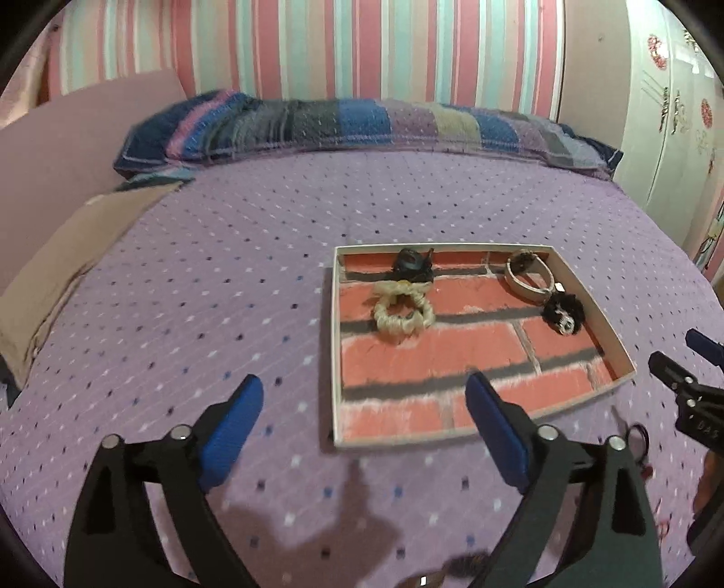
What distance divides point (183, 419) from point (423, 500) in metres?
0.22

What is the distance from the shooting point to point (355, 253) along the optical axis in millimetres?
354

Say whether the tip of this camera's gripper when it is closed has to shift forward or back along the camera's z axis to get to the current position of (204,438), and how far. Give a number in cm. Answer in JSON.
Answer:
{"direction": "back", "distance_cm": 6.4}

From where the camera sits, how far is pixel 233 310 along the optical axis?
316 mm

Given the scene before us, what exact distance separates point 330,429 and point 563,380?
0.807 ft

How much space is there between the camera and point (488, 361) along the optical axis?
0.26 m

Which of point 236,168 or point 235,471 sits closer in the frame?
point 235,471

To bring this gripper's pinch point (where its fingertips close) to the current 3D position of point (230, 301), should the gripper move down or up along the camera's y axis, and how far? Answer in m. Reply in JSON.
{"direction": "up", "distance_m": 0.028}

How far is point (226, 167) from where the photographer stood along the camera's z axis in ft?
2.50

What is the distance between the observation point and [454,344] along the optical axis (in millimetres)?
276

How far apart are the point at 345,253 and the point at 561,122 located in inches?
70.19

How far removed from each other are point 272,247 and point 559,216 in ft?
2.02

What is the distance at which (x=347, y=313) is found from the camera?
311 mm

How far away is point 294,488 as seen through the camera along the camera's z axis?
0.571 feet

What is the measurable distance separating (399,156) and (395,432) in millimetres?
770

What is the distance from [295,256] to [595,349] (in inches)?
17.08

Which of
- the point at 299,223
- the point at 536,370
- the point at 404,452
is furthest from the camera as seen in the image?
the point at 299,223

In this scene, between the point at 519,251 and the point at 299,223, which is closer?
the point at 519,251

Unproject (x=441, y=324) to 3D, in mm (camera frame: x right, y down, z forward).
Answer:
(87, 31, 296)

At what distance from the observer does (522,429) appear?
2.73 inches

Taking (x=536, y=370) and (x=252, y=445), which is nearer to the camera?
(x=252, y=445)

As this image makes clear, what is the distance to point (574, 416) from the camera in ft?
0.66

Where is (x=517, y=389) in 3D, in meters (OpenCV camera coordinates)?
(0.153, 0.091, 0.234)

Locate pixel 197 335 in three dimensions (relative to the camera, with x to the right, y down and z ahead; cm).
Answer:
(-19.2, 4.6, 28.4)

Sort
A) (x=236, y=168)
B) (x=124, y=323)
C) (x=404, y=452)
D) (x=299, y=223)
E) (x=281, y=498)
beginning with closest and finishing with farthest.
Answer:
(x=281, y=498) → (x=404, y=452) → (x=124, y=323) → (x=299, y=223) → (x=236, y=168)

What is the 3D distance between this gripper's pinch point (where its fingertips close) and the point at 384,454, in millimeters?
115

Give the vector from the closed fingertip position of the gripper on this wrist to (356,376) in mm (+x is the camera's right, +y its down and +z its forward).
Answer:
(-5, 39, 123)
